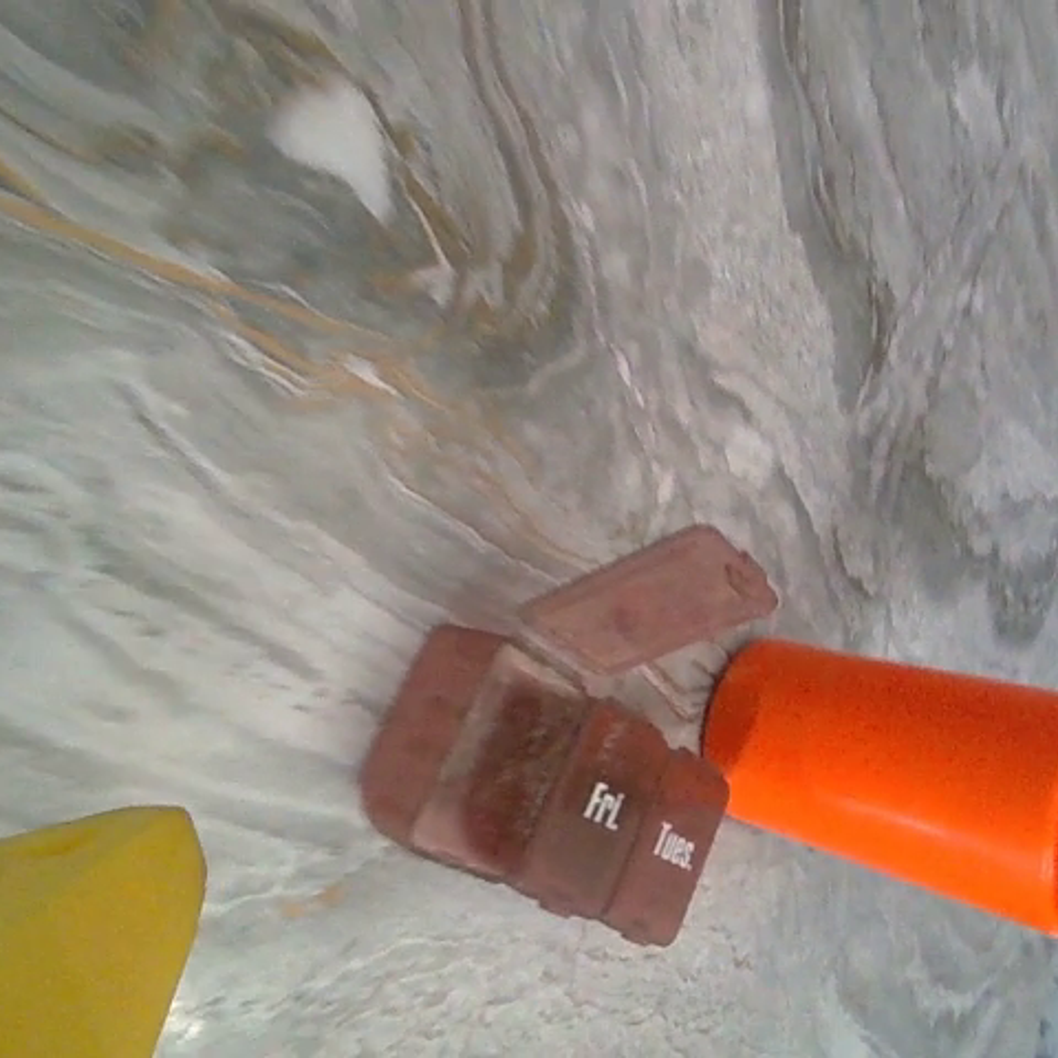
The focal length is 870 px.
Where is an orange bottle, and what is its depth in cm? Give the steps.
Pixel: (948, 781)
Edge pixels: (929, 886), (980, 678)
Apparent size = √((980 − 929)² + (886 − 678)²) = 214 px
Actual size ≈ 4.9 cm
Distance from the camera = focal length × actual size / apparent size = 870 × 4.9 / 214 = 19.9 cm
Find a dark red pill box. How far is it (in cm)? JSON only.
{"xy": [532, 783], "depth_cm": 15.5}
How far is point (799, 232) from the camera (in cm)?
24.7
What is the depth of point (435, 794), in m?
0.139
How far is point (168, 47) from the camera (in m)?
0.120
